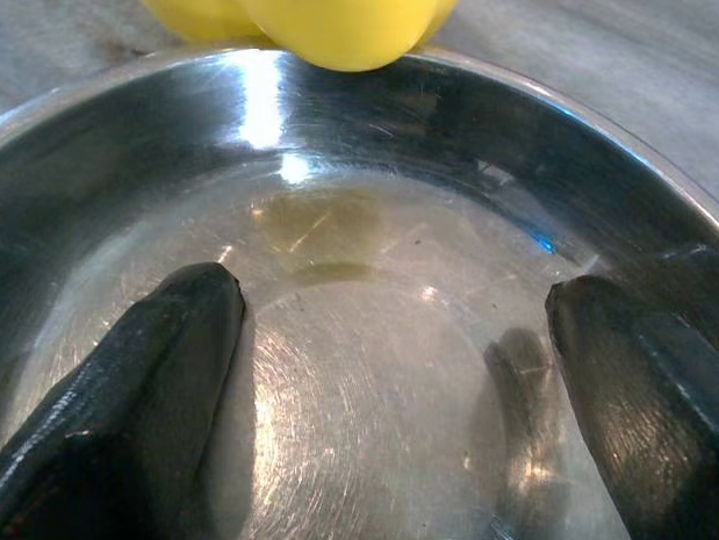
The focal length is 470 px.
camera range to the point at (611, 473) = 2.9 in.
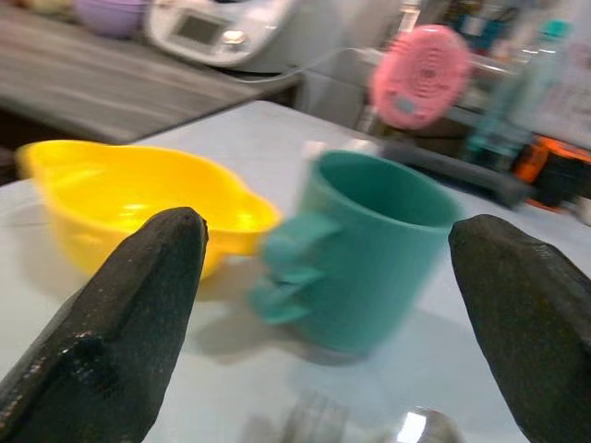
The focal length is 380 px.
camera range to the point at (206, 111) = 21.1 in.
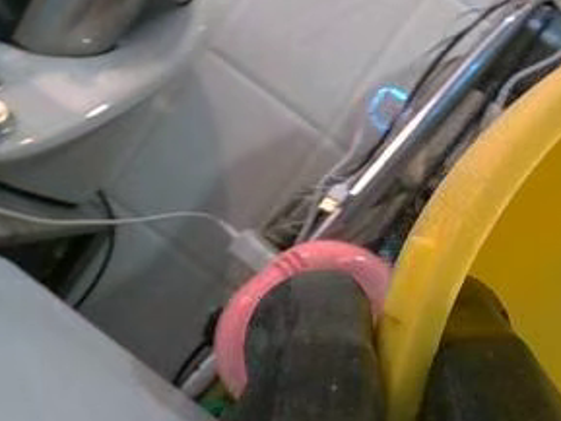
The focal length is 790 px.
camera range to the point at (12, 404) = 18.1 in.
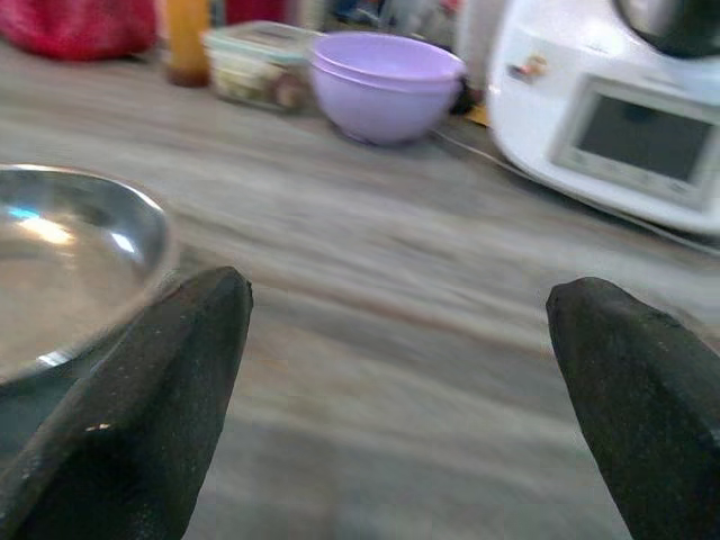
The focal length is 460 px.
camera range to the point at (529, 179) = 15.9 in.
